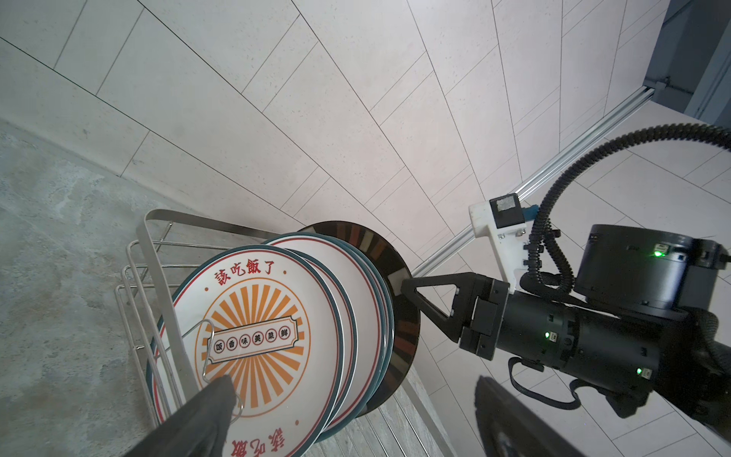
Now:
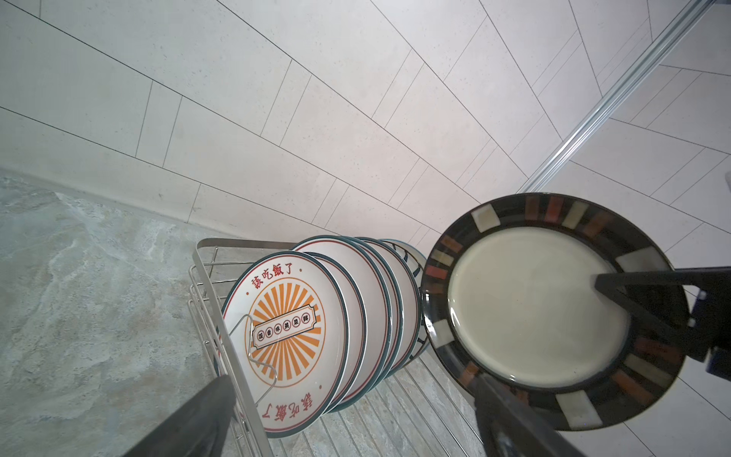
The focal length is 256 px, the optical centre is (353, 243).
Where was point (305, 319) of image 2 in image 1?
[284, 334]
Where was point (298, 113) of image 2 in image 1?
[293, 80]
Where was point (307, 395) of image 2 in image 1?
[278, 431]
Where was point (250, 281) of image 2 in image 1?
[213, 274]
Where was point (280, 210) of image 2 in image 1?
[246, 187]
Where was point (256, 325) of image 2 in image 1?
[214, 331]
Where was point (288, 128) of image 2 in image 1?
[278, 95]
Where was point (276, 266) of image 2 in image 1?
[252, 262]
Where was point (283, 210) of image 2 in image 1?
[250, 188]
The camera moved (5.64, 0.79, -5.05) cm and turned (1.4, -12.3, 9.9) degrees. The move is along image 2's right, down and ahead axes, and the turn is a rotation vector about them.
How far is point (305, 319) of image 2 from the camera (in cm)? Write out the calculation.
In image 1: (284, 334)
Lens distortion: small
With the camera's turn undone = (284, 334) rotated by (-1.4, 12.3, -9.9) degrees = (357, 344)
Disparity in x = 357 - 305 = 52 px
Pixels from centre = 357 - 353 = 4 px
Depth = (focal length × move right - pixels from centre × move ahead) / disparity = (256 × 5.64 - 4 × (-5.05)) / 52 = (1443.84 - (-20.2)) / 52 = 1464.04 / 52 = 28.2 cm
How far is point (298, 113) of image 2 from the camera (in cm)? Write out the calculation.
In image 1: (293, 80)
Lens distortion: small, but non-square pixels can throw off triangulation
Depth ≈ 46.8 cm
